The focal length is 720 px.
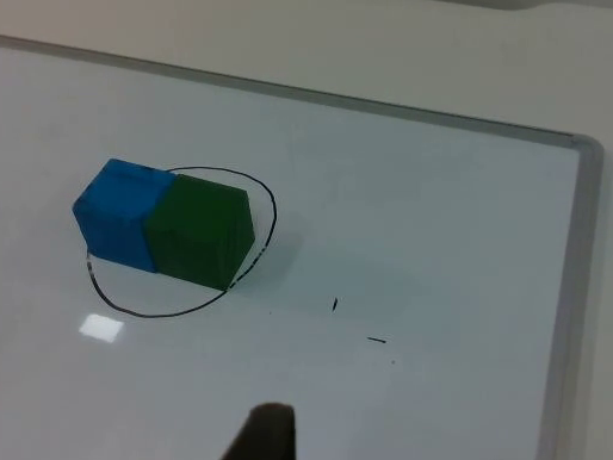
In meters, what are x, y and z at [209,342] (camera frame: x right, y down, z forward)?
(-0.059, 0.069, 0.441)

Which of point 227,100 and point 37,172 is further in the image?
point 227,100

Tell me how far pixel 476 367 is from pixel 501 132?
220 mm

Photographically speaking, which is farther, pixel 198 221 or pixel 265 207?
pixel 265 207

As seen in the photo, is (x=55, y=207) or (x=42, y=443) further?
(x=55, y=207)

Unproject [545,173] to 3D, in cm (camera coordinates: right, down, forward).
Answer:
(17.5, -4.1, 53.3)

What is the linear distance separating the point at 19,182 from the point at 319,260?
0.774ft

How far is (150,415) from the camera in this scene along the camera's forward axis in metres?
0.409

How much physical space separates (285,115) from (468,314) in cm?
23.8

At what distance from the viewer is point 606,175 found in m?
0.532

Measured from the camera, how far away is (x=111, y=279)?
480 mm

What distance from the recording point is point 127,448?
0.396 metres

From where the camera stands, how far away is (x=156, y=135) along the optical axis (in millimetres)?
582

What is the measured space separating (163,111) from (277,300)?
224 mm

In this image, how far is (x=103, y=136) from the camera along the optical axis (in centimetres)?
58.4

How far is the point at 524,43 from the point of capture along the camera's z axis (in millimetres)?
657

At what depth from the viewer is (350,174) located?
0.541 metres

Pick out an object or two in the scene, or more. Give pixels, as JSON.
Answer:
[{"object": "ring", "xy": [173, 306]}]
